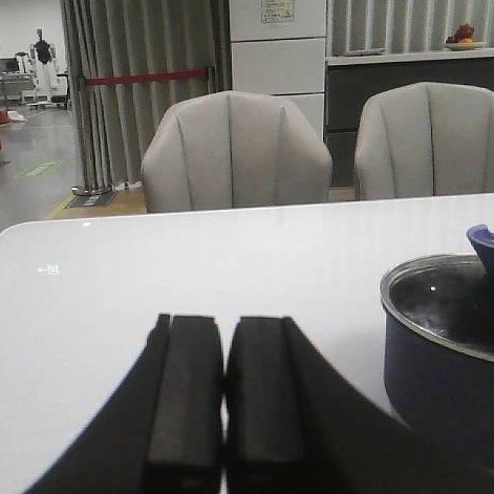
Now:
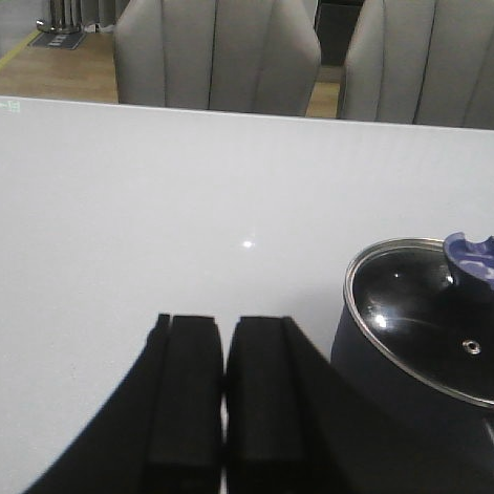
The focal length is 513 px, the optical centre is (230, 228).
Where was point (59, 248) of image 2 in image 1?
[100, 324]
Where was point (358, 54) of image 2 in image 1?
[365, 153]
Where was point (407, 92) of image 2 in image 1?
[420, 183]
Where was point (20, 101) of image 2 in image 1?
[60, 222]
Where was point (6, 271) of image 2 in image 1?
[51, 347]
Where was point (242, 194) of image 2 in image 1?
[272, 265]
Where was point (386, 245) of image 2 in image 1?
[418, 263]
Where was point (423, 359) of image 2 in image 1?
[471, 337]
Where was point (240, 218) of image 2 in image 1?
[273, 283]
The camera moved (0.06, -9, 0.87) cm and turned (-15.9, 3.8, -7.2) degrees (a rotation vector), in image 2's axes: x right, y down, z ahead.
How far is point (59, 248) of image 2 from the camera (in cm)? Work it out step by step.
In image 1: (100, 324)
Lens distortion: small
Corrected for the turn = (100, 324) rotated by (15.9, -3.8, 7.2) degrees = (62, 162)
Shift in y = 162 - 248 = -86 px
Pixels from centre = 162 - 228 = -66 px
Depth = (focal length * move down - pixels from centre * move ahead) / shift = (513 * (-9) - (-66) * 0.87) / (-86) = (-4617 - (-57.42)) / (-86) = -4559.58 / (-86) = 53.0 cm
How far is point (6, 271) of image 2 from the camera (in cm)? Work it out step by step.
In image 1: (51, 347)
Lens distortion: small
Corrected for the turn = (51, 347) rotated by (15.9, -3.8, 7.2) degrees = (11, 179)
Shift in y = 179 - 271 = -92 px
Pixels from centre = 179 - 228 = -49 px
Depth = (focal length * move down - pixels from centre * move ahead) / shift = (513 * (-9) - (-49) * 0.87) / (-92) = (-4617 - (-42.63)) / (-92) = -4574.37 / (-92) = 49.7 cm
